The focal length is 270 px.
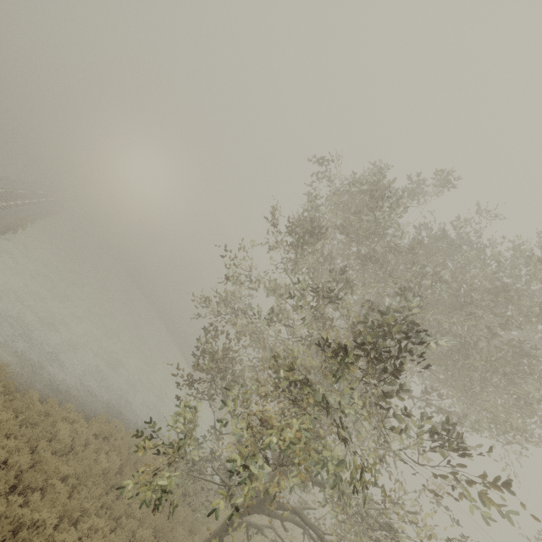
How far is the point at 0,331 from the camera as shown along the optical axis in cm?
1291

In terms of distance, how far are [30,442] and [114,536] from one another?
4.16 metres

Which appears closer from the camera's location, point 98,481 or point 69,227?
point 98,481

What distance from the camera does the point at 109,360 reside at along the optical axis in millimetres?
20562

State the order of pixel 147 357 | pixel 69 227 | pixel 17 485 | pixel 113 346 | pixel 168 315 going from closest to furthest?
pixel 17 485, pixel 113 346, pixel 147 357, pixel 69 227, pixel 168 315

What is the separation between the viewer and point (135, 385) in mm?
20500

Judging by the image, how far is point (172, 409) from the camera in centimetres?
2283

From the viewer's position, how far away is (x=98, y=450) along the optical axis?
11609 mm

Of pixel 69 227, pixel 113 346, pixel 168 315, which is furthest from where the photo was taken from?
pixel 168 315

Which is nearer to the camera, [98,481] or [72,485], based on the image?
[72,485]

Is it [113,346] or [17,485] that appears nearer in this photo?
[17,485]

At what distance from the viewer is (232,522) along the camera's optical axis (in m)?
8.88

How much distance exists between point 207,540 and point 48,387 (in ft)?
31.2

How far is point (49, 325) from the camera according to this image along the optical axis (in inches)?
687

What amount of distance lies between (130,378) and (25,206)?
89.8 feet
